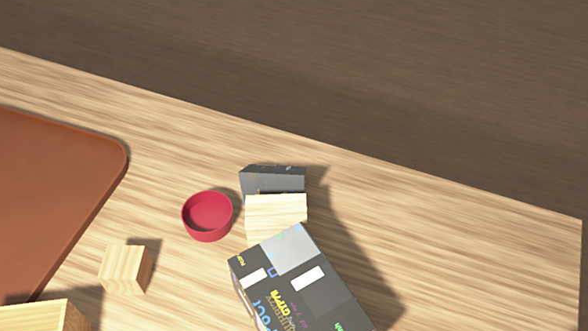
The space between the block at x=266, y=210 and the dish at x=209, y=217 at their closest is 2 centimeters.
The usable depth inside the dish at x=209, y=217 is 2 centimeters.
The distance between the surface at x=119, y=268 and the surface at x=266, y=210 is 17 centimeters.
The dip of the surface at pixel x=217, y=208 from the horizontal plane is 0°.
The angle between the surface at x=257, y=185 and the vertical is 0°.
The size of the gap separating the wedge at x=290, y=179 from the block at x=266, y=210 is 2 centimeters.
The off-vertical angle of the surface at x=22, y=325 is 0°.
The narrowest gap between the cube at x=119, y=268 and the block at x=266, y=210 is 11 centimeters.
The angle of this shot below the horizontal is 52°.
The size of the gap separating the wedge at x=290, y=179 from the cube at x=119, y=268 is 13 centimeters.
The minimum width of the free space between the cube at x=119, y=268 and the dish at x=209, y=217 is 5 centimeters.
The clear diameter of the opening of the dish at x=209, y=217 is 6 centimeters.
